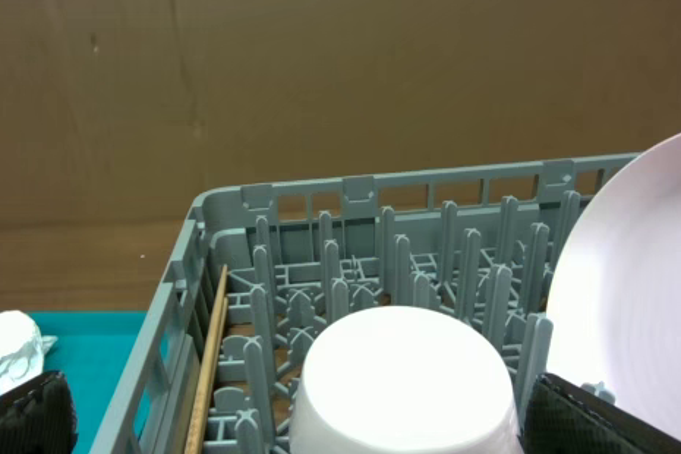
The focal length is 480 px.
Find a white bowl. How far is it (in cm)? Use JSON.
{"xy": [404, 415], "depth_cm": 20.0}
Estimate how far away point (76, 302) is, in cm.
47.2
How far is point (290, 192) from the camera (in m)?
0.45
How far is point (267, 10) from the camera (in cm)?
53.3
